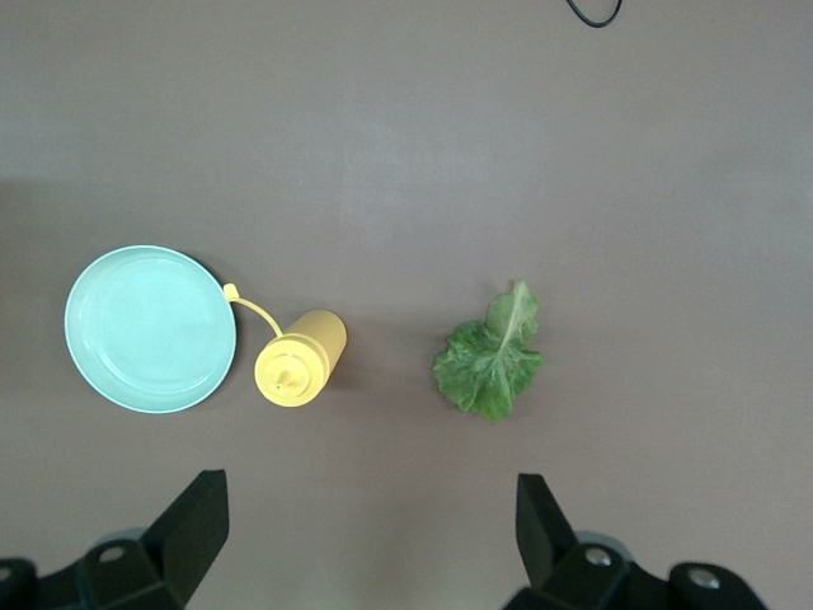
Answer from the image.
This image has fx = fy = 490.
Seen by the camera, which item is not farther right, the yellow plastic squeeze bottle located at column 295, row 365 or the leaf?
Answer: the yellow plastic squeeze bottle
If this photo were flipped top to bottom, would the yellow plastic squeeze bottle located at column 295, row 365 appear to the right or left of the leaf?
Answer: left
